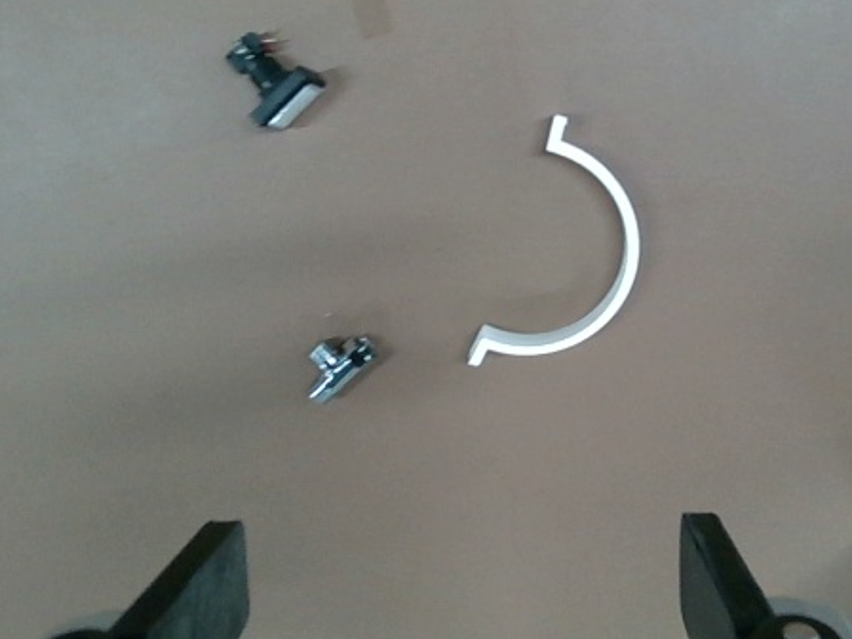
Prompt: Quick one: fingertip distance to the white curved strip in inches?
Response: About 15.2 in straight-line.

